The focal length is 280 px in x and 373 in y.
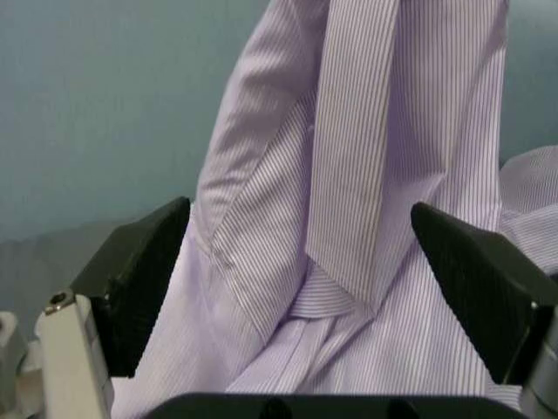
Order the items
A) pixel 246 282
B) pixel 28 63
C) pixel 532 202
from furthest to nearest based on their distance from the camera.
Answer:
1. pixel 28 63
2. pixel 532 202
3. pixel 246 282

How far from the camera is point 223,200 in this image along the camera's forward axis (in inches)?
7.74

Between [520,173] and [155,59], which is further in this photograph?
[155,59]

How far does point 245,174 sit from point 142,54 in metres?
0.430

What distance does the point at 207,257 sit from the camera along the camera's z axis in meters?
0.199

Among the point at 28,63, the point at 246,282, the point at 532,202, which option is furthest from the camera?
the point at 28,63

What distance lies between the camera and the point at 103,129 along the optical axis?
1.697 ft

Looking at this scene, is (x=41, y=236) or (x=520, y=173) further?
(x=41, y=236)

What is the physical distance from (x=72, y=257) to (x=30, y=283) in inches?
2.01

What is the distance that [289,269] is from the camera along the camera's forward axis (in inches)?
7.96

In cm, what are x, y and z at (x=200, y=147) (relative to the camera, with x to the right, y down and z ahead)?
(-15.3, -9.6, 58.8)

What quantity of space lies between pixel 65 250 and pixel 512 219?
1.862 ft

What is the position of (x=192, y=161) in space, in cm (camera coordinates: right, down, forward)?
(-17.2, -7.3, 58.9)

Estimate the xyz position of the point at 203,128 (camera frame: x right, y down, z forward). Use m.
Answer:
(-0.146, -0.123, 0.581)

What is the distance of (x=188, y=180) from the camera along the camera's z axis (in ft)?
1.950

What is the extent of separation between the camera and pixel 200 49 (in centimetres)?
54.6

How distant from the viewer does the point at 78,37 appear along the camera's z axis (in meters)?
0.474

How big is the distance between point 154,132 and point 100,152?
9.9cm

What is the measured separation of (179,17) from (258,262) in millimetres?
465

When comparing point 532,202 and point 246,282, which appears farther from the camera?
point 532,202

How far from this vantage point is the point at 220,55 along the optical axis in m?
0.561

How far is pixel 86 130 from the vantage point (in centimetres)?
50.9

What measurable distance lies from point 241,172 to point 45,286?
307 mm
